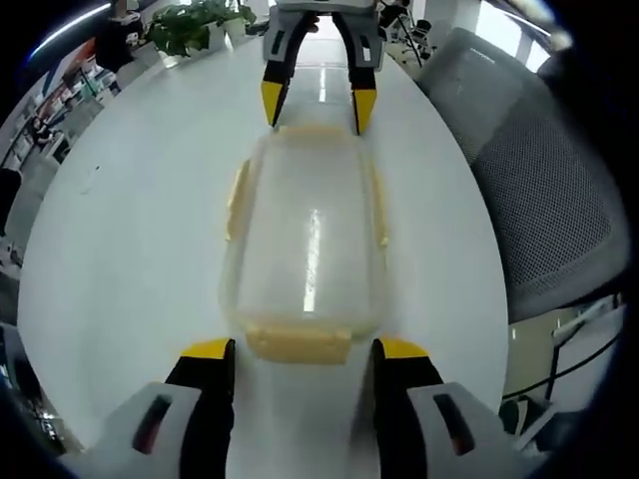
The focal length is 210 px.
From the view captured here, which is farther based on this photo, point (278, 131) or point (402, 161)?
point (278, 131)

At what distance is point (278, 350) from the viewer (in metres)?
0.118

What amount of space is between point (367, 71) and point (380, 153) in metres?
0.084

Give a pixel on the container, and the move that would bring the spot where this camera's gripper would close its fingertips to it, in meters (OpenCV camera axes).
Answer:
[305, 240], offset (-0.003, -0.051, 0.027)

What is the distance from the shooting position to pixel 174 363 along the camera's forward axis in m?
0.114

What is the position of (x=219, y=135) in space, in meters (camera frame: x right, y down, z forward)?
(-0.110, -0.125, 0.209)

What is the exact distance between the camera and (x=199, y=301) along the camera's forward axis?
134 millimetres

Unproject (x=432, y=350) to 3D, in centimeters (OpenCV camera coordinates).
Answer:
(8.4, 7.6, 11.6)

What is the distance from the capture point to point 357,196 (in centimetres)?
16.6

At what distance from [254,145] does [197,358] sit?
194 mm

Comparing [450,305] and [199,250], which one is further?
[199,250]

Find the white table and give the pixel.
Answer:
[130,230]

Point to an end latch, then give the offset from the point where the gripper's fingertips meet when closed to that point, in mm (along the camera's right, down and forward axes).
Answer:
(298, 342), offset (-7, 11, -6)

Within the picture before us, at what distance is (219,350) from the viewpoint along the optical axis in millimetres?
89

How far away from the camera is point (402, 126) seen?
20.9 centimetres

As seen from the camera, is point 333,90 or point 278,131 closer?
point 278,131

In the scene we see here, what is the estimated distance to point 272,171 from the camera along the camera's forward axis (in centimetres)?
18.0

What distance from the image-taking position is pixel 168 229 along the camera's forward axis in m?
0.160

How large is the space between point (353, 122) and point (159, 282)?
252 mm

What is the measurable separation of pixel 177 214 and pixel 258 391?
0.163m
